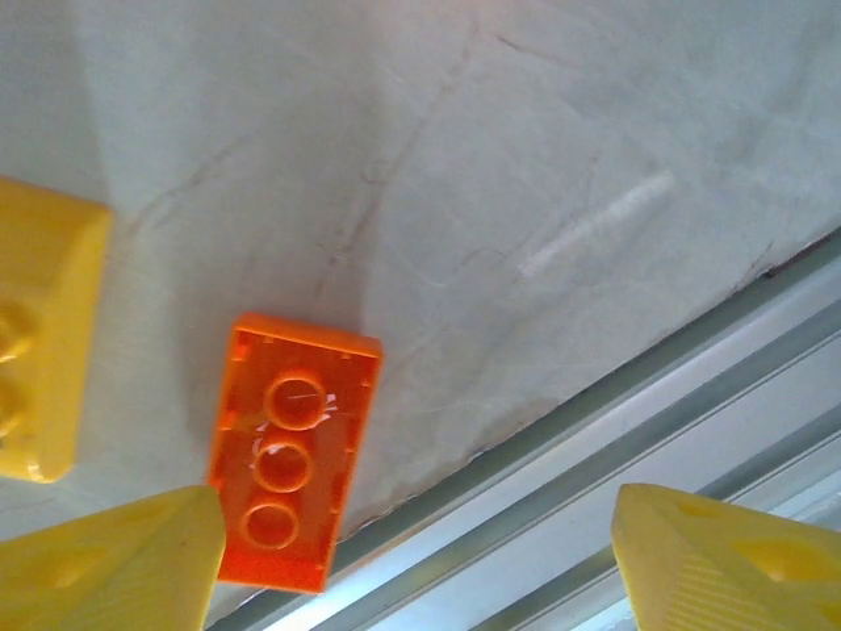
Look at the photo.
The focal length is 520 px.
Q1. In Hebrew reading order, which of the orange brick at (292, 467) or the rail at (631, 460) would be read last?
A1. the orange brick

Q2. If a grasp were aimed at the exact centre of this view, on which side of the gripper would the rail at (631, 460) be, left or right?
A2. right

